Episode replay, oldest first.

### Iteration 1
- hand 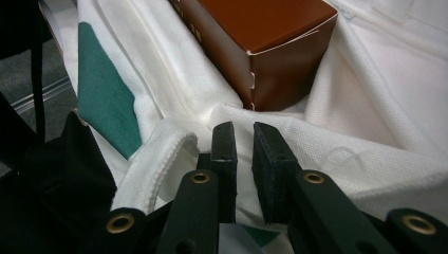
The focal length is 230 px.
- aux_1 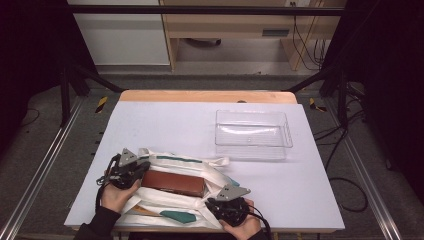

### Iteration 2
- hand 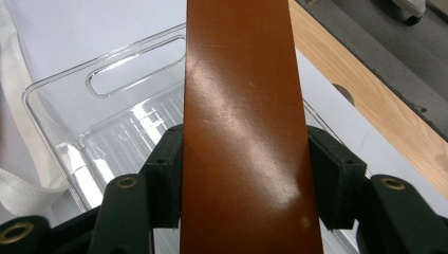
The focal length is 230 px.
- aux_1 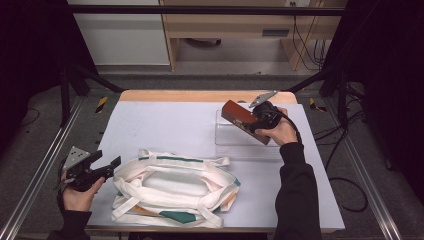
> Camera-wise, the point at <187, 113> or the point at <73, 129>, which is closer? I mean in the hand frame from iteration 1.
point at <187, 113>
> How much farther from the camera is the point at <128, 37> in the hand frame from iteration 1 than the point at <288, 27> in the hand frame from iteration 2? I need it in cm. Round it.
4
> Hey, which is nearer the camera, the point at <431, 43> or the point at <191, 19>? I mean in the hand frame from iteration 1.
point at <191, 19>
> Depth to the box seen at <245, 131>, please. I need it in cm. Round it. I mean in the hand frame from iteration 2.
9
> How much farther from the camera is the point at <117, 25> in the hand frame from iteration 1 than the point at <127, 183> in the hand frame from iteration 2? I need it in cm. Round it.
8
